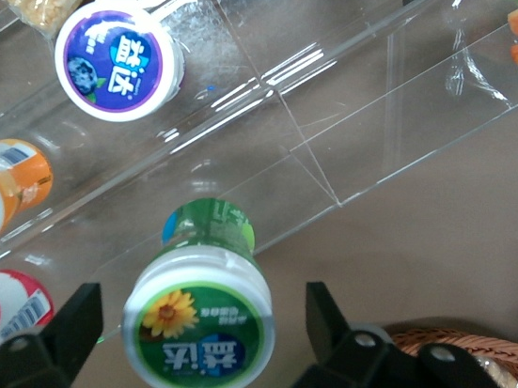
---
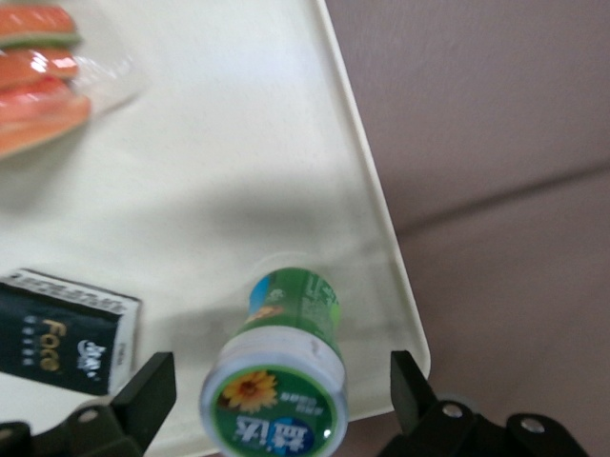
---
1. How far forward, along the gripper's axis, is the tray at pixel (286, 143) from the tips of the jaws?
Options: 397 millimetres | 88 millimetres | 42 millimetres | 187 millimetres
42 millimetres
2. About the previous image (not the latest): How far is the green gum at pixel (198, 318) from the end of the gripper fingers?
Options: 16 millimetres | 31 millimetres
31 millimetres
